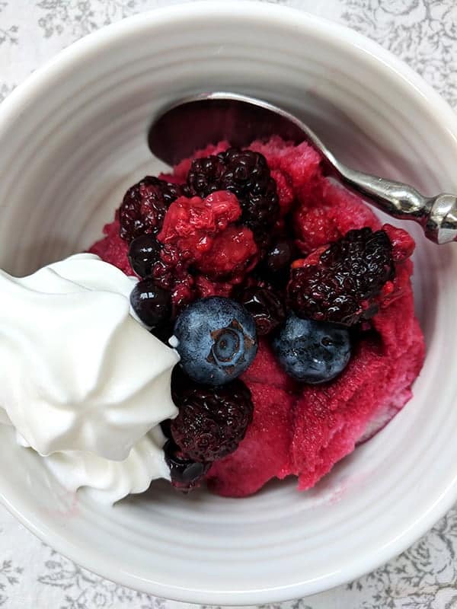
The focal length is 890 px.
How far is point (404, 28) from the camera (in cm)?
20.8
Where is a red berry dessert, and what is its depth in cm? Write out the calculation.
Location: (267, 311)
Opposite edges: (218, 144), (319, 476)
Size in pixels = sqrt((319 - 218)**2 + (476 - 144)**2) = 347 px
True size ~ 7.2 cm
Depth = focal length * true size / size in pixels = 890 * 7.2 / 347 = 18.5 cm
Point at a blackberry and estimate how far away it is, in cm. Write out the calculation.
Location: (343, 278)
Opposite edges: (296, 314), (391, 243)
Size in pixels = sqrt((391 - 296)**2 + (314 - 243)**2) = 119 px
True size ~ 2.3 cm
Depth = focal length * true size / size in pixels = 890 * 2.3 / 119 = 17.2 cm
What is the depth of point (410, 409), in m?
0.190
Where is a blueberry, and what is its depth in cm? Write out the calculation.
Location: (215, 340)
Opposite edges: (215, 296), (215, 384)
Size in pixels = 384 - 296 = 88 px
True size ~ 1.7 cm
Depth = focal length * true size / size in pixels = 890 * 1.7 / 88 = 17.2 cm
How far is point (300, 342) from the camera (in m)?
0.184
